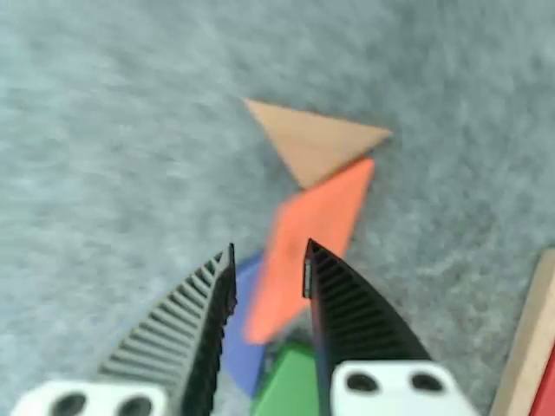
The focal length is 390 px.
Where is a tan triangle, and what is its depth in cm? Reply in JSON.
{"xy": [316, 137], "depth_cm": 12.6}
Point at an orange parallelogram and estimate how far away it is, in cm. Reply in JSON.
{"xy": [316, 211], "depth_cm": 12.8}
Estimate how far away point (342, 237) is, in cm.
13.6
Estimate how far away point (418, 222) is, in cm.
14.0
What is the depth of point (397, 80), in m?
0.126
